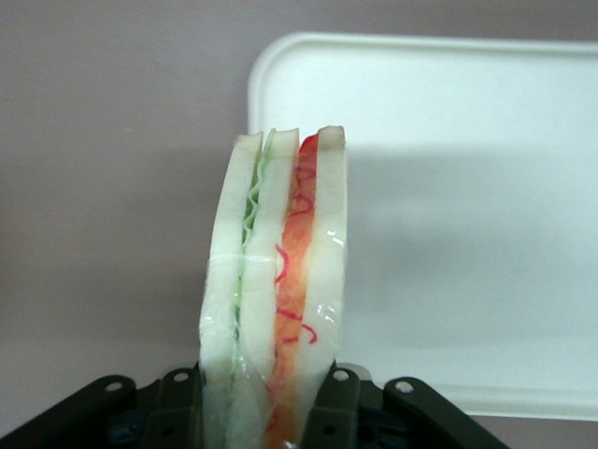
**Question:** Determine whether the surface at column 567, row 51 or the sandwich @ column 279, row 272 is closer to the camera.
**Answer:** The sandwich @ column 279, row 272.

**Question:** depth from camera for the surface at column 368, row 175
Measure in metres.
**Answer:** 0.237 m.

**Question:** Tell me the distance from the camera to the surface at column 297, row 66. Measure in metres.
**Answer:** 0.218 m.

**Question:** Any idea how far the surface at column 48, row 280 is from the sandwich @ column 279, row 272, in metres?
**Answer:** 0.238 m.

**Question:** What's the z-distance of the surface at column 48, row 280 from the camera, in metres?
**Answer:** 0.272 m.

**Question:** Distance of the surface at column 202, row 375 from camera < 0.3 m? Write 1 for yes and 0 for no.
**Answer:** 1

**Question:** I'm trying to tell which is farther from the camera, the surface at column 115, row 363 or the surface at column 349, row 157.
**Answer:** The surface at column 115, row 363.

